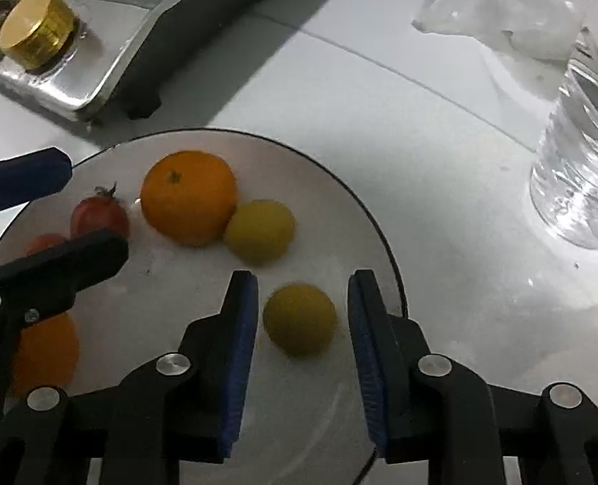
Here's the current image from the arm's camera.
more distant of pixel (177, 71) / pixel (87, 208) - Pixel (177, 71).
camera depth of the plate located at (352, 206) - 15.7 cm.
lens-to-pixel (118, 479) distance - 5.6 cm.
